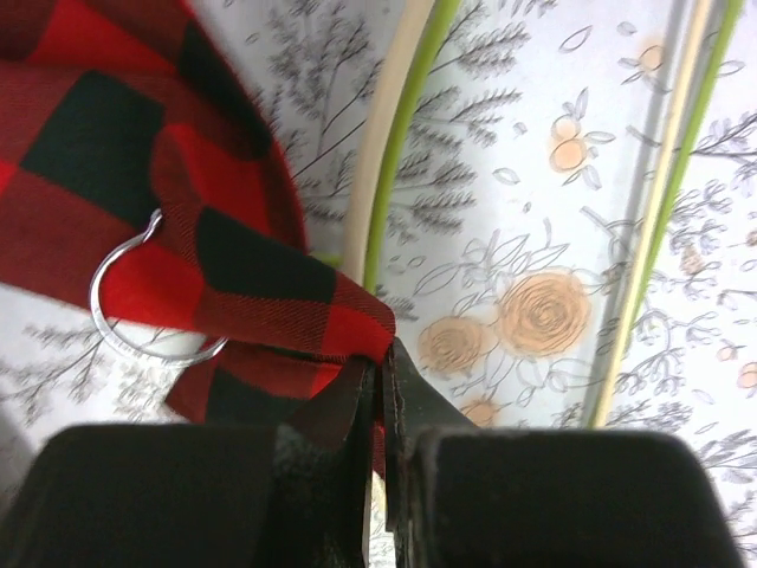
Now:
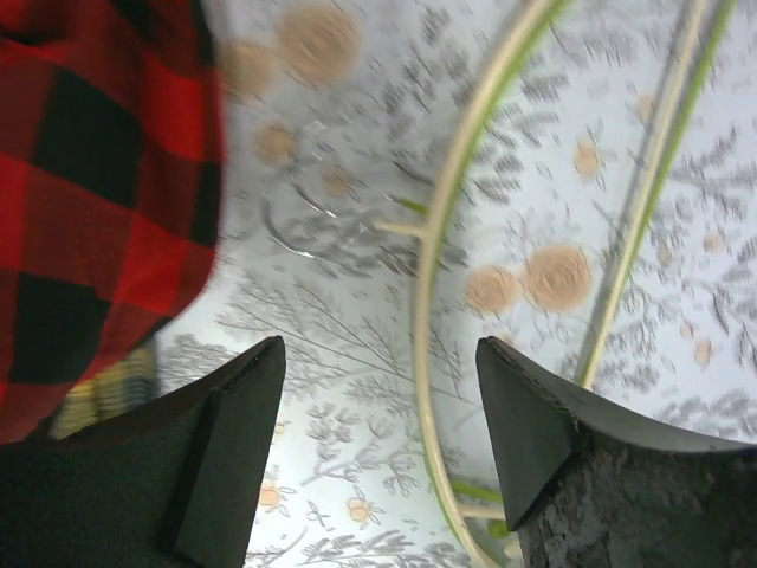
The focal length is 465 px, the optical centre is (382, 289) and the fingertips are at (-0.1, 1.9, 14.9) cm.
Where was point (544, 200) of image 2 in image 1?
[512, 216]
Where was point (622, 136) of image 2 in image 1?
[619, 106]
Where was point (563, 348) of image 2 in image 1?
[560, 398]
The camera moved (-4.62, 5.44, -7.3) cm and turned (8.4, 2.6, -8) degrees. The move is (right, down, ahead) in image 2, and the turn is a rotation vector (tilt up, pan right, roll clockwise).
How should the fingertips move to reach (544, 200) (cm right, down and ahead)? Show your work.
Same point in image 1: (512, 216)
Lens distortion: small
Corrected for the turn = (512, 216) rotated by (-8.4, -2.6, 8) degrees = (492, 302)
Parallax in y = 302 - 200 = 102 px
Pixels from centre = 302 - 289 = 13 px
Depth = (focal length * move down - pixels from centre * move ahead) / parallax = (465 * 5.44 - 13 * (-7.3)) / 102 = (2529.6 - (-94.9)) / 102 = 2624.5 / 102 = 25.7 cm
Right of the camera = (x - centre x) * depth / focal length = (544 - 382) * 25.7 / 465 = 9.0 cm
Down from the camera = (y - centre y) * depth / focal length = (200 - 289) * 25.7 / 465 = -4.9 cm
From the fingertips = (right, down, depth) - fingertips = (9.0, -4.9, 25.7) - (-0.1, 1.9, 14.9) = (9.1, -6.8, 10.8) cm
Would the fingertips close on that exact spot? no
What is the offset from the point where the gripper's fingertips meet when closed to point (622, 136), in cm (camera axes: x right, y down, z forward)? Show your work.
Same point in image 1: (619, 106)
Lens distortion: small
Corrected for the turn = (619, 106) rotated by (-8.4, -2.6, 8) degrees = (601, 214)
Parallax in y = 214 - 136 = 78 px
Pixels from centre = 214 - 289 = -75 px
Depth = (focal length * move down - pixels from centre * move ahead) / parallax = (465 * 5.44 - (-75) * (-7.3)) / 78 = (2529.6 - 547.5) / 78 = 1982.1 / 78 = 25.4 cm
Right of the camera ≈ 13.3 cm
Down from the camera ≈ -8.5 cm
From the fingertips = (right, down, depth) - fingertips = (13.3, -8.5, 25.4) - (-0.1, 1.9, 14.9) = (13.4, -10.4, 10.5) cm
Would the fingertips close on that exact spot? no
